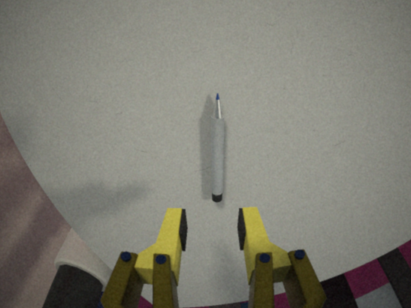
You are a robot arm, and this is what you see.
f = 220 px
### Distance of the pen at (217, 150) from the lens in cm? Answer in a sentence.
The camera is separated from the pen at (217, 150) by 14.9 cm.

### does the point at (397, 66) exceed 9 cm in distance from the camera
yes

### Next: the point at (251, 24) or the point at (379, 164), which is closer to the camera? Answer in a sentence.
Between the point at (251, 24) and the point at (379, 164), the lens is nearest to the point at (251, 24).

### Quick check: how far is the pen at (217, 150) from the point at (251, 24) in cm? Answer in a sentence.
The real-world distance between the pen at (217, 150) and the point at (251, 24) is approximately 8.7 cm.

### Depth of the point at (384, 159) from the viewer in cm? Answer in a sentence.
From the look of it, the point at (384, 159) is 16.5 cm from the camera.

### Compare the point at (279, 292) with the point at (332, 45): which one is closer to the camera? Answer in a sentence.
For the point at (279, 292) versus the point at (332, 45), closer to the camera is the point at (332, 45).

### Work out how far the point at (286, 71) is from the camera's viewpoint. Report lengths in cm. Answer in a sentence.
The distance from the camera to the point at (286, 71) is 12.9 cm.

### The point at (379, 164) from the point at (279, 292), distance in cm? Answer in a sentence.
Measured in 3D, the distance from the point at (379, 164) to the point at (279, 292) is 25.9 cm.

